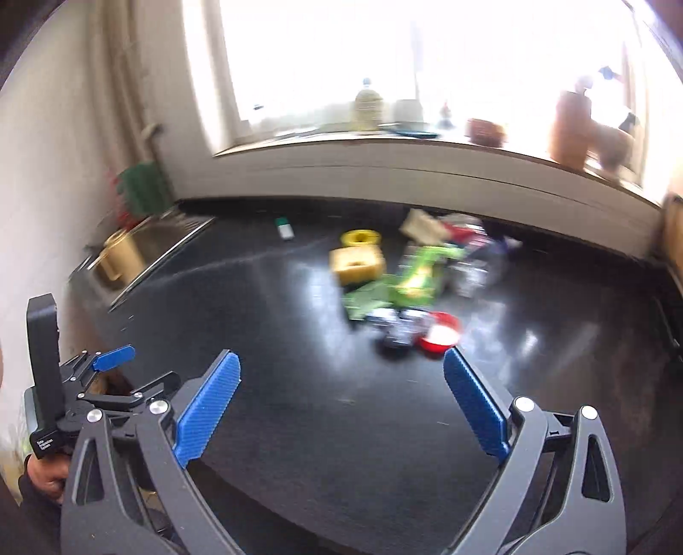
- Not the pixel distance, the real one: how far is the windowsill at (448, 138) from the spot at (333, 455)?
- 49.7cm.
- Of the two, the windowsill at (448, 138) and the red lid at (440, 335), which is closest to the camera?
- The red lid.
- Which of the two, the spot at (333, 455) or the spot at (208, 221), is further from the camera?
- The spot at (208, 221).
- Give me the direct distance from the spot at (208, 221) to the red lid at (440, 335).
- 65.4cm.
